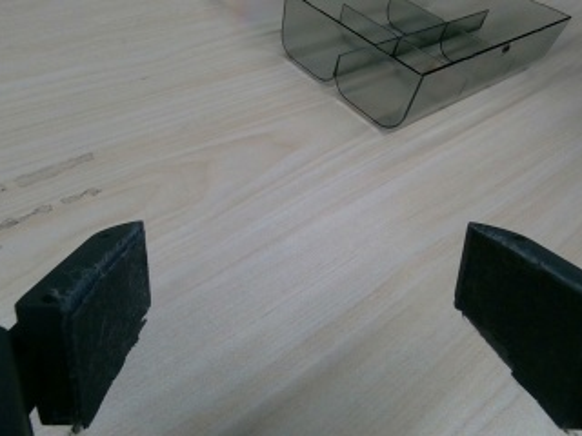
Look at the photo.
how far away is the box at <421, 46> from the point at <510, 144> Approx. 112 millimeters.
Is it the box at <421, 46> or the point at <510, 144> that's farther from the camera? The box at <421, 46>.
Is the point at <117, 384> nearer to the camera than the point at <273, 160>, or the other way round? The point at <117, 384>.
